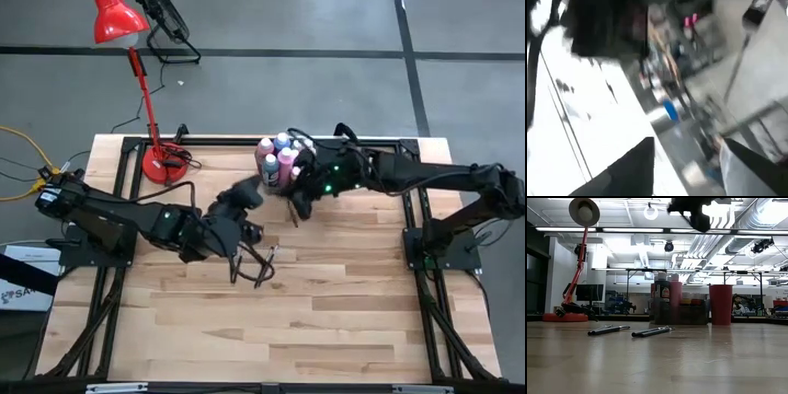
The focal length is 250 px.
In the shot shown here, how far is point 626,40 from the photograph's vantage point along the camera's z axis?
176 millimetres

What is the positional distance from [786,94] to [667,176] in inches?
85.36

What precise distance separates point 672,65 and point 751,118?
1360 mm

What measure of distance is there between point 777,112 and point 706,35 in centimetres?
161.0

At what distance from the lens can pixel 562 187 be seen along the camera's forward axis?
3.62 metres

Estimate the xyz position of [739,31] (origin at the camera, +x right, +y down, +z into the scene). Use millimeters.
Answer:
(1000, -802, 2946)

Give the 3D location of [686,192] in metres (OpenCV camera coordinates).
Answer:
(0.449, 1.479, 3.771)

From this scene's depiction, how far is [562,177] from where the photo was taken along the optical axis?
11.782 ft

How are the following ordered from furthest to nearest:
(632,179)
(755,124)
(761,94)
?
(761,94), (755,124), (632,179)

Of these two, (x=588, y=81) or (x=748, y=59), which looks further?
(x=588, y=81)

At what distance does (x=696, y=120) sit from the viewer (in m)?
4.16

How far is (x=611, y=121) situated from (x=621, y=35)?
3.83 m

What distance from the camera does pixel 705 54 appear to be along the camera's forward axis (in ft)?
11.78

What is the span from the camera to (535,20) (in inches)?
7.26

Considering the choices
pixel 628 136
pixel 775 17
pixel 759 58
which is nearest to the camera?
pixel 775 17

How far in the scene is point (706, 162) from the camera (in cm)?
383.5

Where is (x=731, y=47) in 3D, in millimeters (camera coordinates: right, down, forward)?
(1050, -711, 3443)

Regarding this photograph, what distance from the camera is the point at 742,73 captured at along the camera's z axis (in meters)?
3.56

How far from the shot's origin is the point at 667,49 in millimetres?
3696

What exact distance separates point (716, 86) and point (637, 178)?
4.71 meters

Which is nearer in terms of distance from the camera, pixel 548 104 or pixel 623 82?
pixel 548 104

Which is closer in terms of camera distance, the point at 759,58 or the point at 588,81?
the point at 759,58

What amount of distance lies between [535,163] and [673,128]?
2.10 meters
